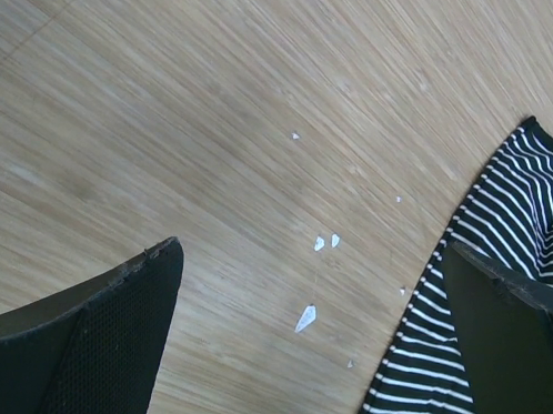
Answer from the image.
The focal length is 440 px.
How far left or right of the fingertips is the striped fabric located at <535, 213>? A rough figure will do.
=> Right by 16 cm.
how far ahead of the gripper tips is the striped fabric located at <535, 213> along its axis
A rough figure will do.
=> Approx. 11 cm.
